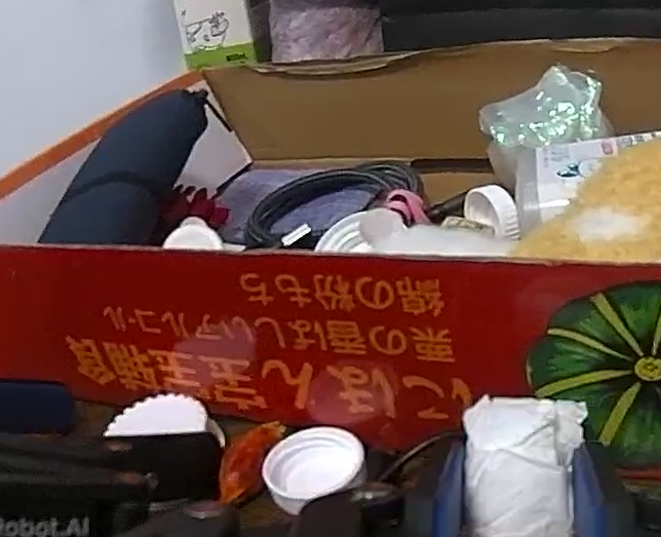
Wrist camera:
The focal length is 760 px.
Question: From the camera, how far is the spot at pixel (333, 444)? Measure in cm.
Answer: 22.5 cm, roughly.

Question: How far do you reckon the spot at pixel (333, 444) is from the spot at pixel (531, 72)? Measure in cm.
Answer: It's about 23.8 cm.

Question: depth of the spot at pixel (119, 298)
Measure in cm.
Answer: I'd estimate 24.2 cm.

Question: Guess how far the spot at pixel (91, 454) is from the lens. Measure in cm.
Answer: It's about 16.9 cm away.

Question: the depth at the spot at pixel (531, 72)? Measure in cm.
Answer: 37.6 cm from the camera.

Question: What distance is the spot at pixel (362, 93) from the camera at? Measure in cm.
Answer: Its depth is about 42.8 cm.

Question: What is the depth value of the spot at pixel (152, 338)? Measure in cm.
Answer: Estimated at 24.6 cm.

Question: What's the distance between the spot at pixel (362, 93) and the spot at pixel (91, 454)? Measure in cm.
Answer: Around 30.4 cm.

